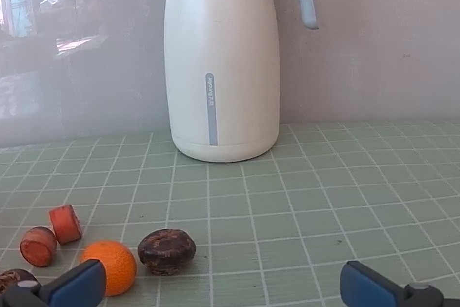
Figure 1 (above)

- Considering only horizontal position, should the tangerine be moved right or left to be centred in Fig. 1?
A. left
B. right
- B
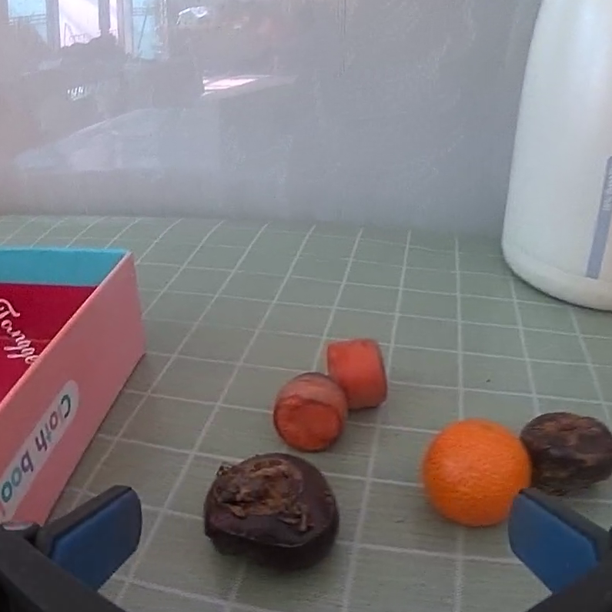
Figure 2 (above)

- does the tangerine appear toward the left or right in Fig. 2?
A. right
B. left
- A
